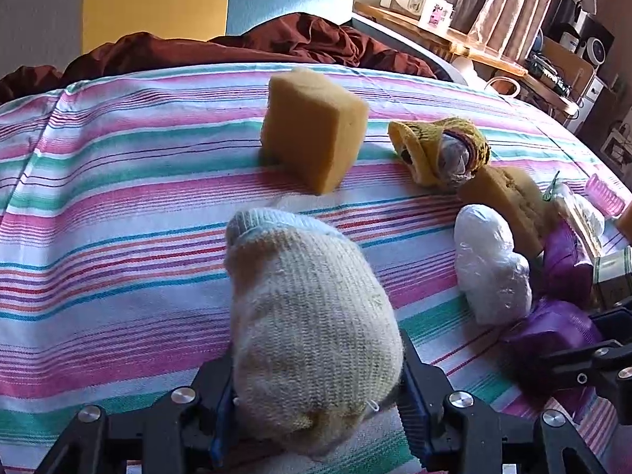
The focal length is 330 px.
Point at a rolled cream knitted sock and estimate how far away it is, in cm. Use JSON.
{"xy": [308, 324], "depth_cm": 7.9}
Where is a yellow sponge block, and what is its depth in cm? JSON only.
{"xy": [313, 127], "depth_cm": 17.6}
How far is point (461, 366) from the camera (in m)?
0.13
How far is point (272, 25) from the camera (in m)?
0.45
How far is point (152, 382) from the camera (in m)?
0.10
